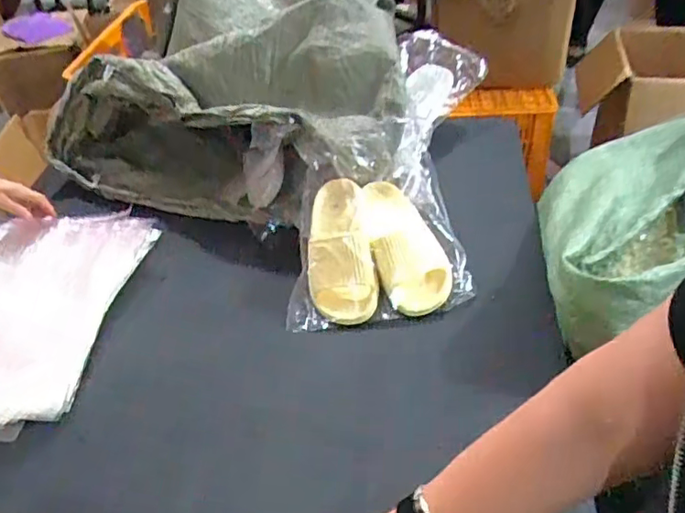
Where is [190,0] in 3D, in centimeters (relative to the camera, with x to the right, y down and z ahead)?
(-28.6, -48.3, 106.4)

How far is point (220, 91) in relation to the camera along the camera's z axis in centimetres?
108.0

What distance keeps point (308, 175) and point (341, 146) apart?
0.078 meters

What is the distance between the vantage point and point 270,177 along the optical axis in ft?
3.132

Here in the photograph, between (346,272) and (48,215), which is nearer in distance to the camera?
(346,272)

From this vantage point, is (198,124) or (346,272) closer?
(346,272)

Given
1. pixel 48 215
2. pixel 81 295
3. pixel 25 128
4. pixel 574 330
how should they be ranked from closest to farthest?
pixel 574 330 < pixel 81 295 < pixel 48 215 < pixel 25 128

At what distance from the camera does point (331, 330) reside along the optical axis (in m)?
0.822

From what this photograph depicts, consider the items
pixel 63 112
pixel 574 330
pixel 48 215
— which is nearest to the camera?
pixel 574 330

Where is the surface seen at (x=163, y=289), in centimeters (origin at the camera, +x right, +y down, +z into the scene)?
(-29.0, 5.4, 91.3)

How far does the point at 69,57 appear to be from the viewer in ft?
7.273

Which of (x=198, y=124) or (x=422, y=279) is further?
(x=198, y=124)

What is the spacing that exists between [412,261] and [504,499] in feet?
1.416

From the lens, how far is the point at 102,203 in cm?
109.1

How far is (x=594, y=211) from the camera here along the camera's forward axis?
88.8cm

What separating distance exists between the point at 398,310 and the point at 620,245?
33.3 cm

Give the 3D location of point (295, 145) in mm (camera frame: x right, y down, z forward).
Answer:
(-75, -177, 896)

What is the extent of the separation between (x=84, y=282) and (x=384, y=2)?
2.747ft

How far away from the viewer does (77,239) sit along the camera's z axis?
961 millimetres

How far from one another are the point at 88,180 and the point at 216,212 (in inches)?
11.43

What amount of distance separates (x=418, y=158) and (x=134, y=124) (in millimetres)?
547

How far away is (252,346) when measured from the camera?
829 mm

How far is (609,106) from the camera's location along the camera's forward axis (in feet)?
6.401
